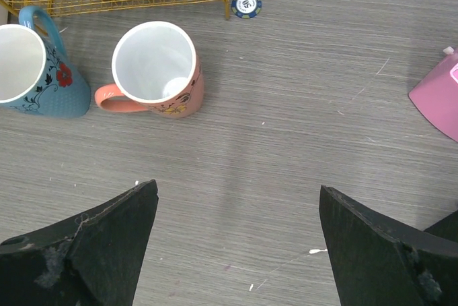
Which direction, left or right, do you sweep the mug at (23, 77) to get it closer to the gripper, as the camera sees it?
Right.
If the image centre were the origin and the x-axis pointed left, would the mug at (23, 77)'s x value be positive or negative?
Positive.
